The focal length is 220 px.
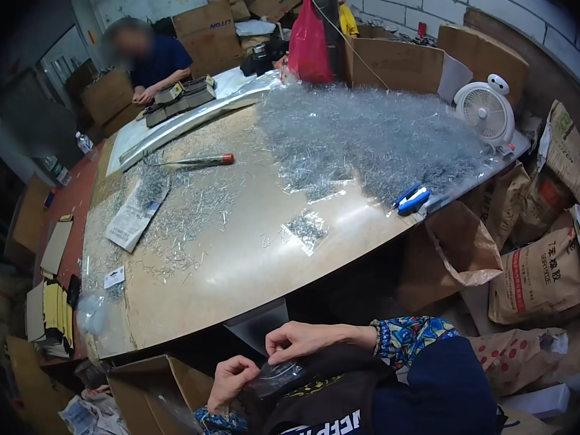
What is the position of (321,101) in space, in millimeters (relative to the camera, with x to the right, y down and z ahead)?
(99, -382, 655)

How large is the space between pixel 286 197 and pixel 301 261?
6.58 inches

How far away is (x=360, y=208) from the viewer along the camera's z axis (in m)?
0.509

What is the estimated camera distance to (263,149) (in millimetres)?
641

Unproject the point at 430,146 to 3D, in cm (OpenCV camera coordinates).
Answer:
(39.6, -20.6, 52.1)

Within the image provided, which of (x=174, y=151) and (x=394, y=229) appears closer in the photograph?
(x=394, y=229)

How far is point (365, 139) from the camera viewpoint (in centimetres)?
54.8

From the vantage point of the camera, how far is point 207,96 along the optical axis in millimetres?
816

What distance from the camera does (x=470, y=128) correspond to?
0.558 metres

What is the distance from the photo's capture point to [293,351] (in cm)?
31.9

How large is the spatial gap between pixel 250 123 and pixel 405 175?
53.4 cm

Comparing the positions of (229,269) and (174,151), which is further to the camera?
(174,151)

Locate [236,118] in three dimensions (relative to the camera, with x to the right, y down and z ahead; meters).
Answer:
(-0.200, -0.365, 0.753)

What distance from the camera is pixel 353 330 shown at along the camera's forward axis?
32.7 centimetres

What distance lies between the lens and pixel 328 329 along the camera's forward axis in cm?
33.0

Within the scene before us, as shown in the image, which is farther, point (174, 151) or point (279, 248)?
point (174, 151)

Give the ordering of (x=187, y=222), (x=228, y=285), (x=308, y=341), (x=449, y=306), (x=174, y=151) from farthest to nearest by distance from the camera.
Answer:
(x=449, y=306), (x=174, y=151), (x=187, y=222), (x=228, y=285), (x=308, y=341)

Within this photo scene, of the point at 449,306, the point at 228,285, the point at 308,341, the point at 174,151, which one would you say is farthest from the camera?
the point at 449,306

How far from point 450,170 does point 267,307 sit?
0.584 meters

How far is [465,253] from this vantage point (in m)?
0.755

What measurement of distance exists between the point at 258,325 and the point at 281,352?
0.119 m

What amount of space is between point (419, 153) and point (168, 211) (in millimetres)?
722

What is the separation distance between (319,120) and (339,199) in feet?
0.834
